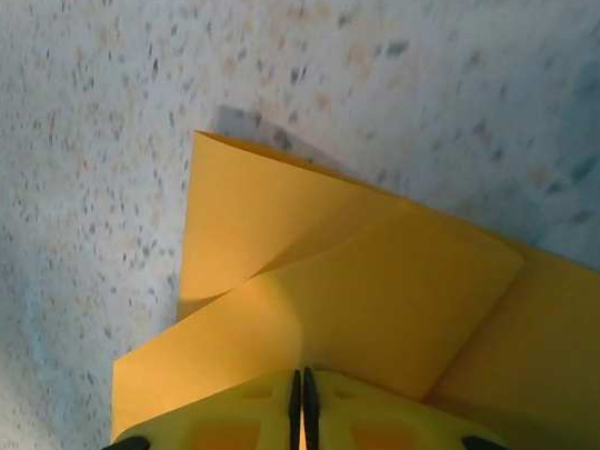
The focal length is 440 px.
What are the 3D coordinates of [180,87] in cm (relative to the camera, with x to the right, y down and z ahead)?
(-2.9, -3.3, 10.5)

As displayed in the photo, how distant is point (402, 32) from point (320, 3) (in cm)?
1.8

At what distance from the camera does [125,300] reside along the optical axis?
135 mm

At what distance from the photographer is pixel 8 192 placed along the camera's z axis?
176 millimetres

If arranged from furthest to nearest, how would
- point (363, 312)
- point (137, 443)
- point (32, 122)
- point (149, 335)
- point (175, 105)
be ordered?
point (32, 122) → point (149, 335) → point (175, 105) → point (363, 312) → point (137, 443)

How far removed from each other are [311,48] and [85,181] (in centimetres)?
9.3

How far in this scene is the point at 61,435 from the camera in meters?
0.182

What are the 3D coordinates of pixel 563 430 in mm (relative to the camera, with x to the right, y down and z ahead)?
(40, 31, 65)

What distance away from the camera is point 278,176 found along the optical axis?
0.292ft

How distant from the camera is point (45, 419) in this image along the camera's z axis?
0.190m

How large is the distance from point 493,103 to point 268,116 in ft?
0.144

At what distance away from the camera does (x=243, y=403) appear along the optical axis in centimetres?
7.3

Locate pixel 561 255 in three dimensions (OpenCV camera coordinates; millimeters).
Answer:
(38, 4, 63)

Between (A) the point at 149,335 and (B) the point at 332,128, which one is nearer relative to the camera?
(B) the point at 332,128

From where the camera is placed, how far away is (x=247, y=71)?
0.092 m

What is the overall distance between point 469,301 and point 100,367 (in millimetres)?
133

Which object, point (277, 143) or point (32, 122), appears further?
point (32, 122)

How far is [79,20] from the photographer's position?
0.126 meters

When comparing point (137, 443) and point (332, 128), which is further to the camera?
point (332, 128)

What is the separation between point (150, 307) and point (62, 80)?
0.077m

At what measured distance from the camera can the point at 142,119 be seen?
11.6 cm

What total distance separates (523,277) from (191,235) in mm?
75

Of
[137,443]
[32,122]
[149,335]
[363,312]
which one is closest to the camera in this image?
[137,443]
